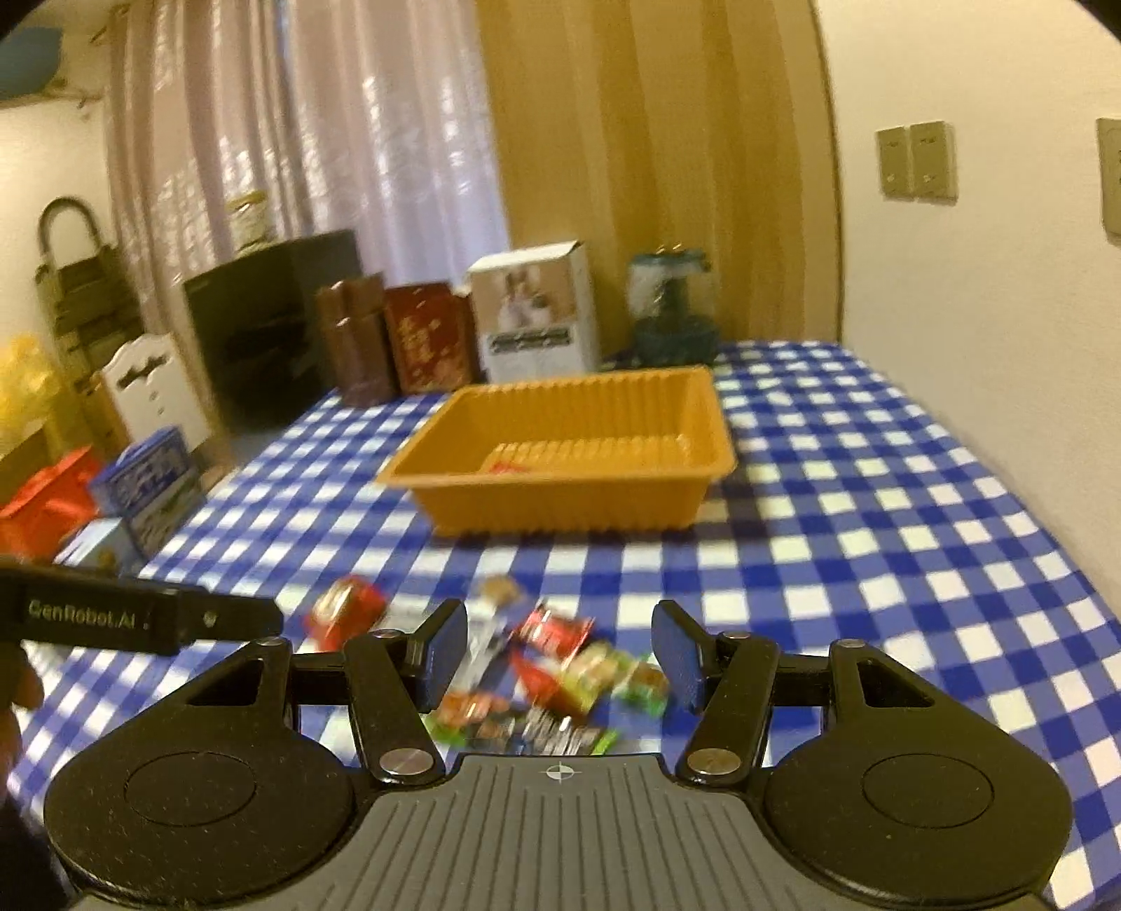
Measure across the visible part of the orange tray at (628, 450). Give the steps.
True size: about 27.7 cm
Opposite edges: (386, 464), (731, 445)
Size in pixels = sqrt((731 - 386)^2 + (464 - 445)^2) = 346 px
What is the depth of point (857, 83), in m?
0.466
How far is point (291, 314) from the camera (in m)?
0.886
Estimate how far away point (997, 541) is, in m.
0.308
